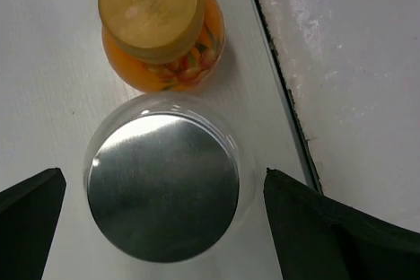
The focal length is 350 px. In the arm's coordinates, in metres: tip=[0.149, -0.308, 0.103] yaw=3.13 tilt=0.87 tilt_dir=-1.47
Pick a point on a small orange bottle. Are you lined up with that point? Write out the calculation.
Small orange bottle: at (154, 17)
Where the gripper would land if lowered vertically: (160, 178)
Gap right in the picture ≈ 0.001 m
Gap up in the picture ≈ 0.062 m
Picture right, in the arm's axes = (cos(yaw), sin(yaw)) = (cos(3.13), sin(3.13)) = (-1.000, 0.012)
Picture up, in the arm's axes = (-sin(yaw), cos(yaw)) = (-0.012, -1.000)
Move = gap right * picture right + gap up * picture up = 0.001 * (-1.000, 0.012) + 0.062 * (-0.012, -1.000) = (-0.002, -0.062) m
New position = tip + move = (0.149, -0.308) + (-0.002, -0.062) = (0.147, -0.370) m
Distance to move = sqrt((-0.002)^2 + (-0.062)^2) = 0.062 m
Lined up (within 0.02 m)? 0.062 >= 0.02, so no
